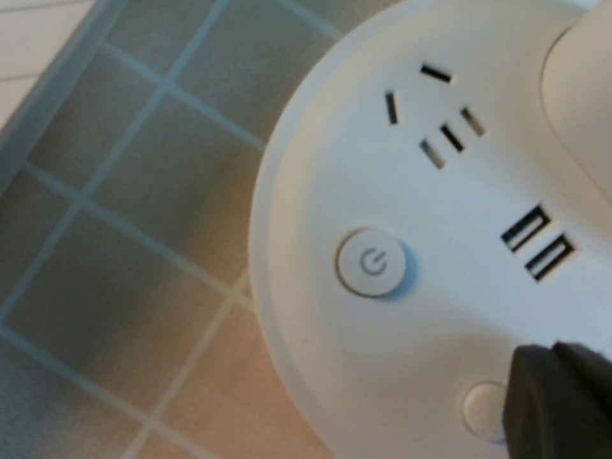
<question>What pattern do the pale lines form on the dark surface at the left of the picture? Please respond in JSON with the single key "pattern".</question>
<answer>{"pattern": "grid"}</answer>
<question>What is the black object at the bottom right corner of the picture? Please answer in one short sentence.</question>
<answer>It appears to be part of the gripper holding or carrying the camera.</answer>
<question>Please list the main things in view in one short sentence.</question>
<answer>The view shows a white rounded device with buttons and slots, a surface marked with pale lines, and part of a black gripper.</answer>
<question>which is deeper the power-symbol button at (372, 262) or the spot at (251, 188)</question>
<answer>The spot at (251, 188).</answer>
